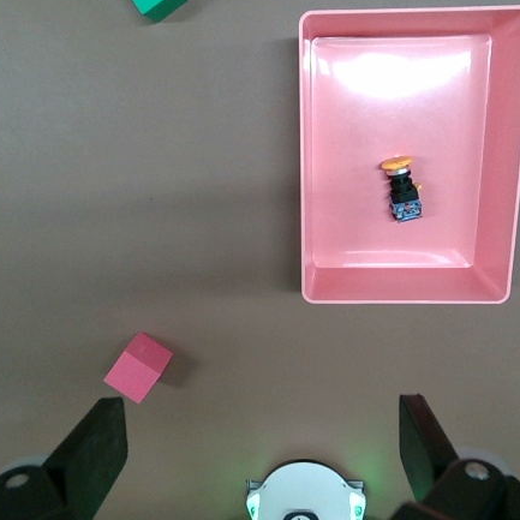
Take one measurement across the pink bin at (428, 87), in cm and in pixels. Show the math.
Physical size ≈ 32.5 cm
Opposite edges: (418, 9), (418, 302)
Size in pixels = 302 − 9 = 293 px
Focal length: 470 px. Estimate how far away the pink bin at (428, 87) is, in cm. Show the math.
Depth = focal length × physical size ÷ size in pixels = 470 × 32.5 ÷ 293 = 52.1 cm
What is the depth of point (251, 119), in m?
0.598
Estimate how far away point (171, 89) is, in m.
0.593
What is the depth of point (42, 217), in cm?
64.9
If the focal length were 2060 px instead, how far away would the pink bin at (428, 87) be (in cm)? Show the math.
Depth = focal length × physical size ÷ size in pixels = 2060 × 32.5 ÷ 293 = 228.5 cm
